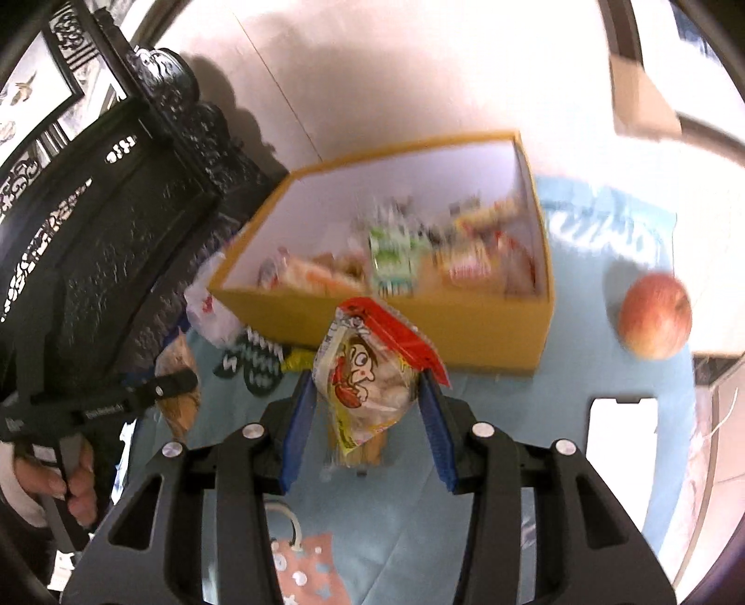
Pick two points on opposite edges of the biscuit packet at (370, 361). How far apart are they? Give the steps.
True span: about 4.5 cm
Opposite edges: (323, 395), (416, 330)
Span in pixels = sqrt((416 - 323)^2 + (395 - 330)^2) = 113 px
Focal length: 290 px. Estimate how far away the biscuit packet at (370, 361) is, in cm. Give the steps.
Distance from the camera = focal length * true span / span in pixels = 290 * 4.5 / 113 = 11.5 cm
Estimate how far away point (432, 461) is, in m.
0.213
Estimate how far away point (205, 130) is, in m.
0.355
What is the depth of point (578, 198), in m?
0.291
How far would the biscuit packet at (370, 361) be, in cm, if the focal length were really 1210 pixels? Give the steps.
Distance from the camera = focal length * true span / span in pixels = 1210 * 4.5 / 113 = 48.2 cm
